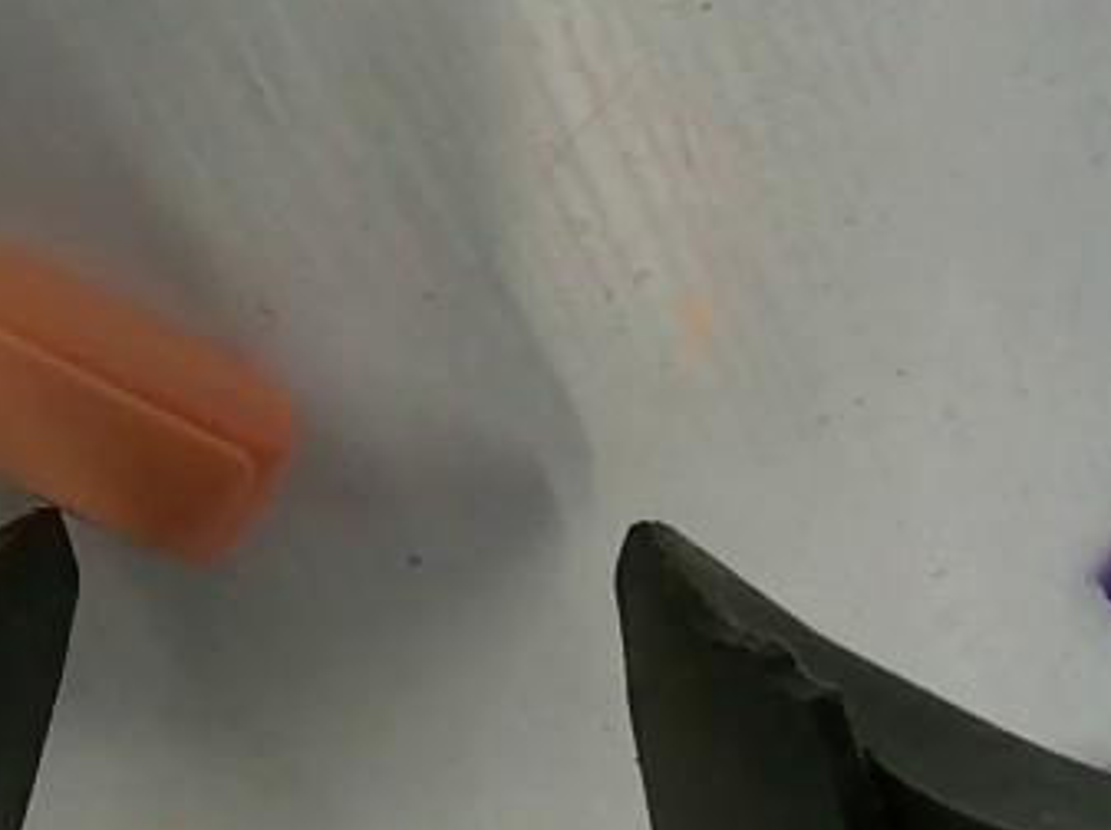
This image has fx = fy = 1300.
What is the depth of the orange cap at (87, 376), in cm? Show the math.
Actual span: about 2.3 cm
Edge pixels: (30, 491), (123, 305)
Apparent span = sqrt((123 - 30)^2 + (491 - 305)^2) = 208 px
Depth = focal length * actual span / apparent span = 1300 * 2.3 / 208 = 14.4 cm
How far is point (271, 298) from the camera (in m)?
0.15
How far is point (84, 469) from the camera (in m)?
0.14
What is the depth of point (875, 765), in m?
0.08
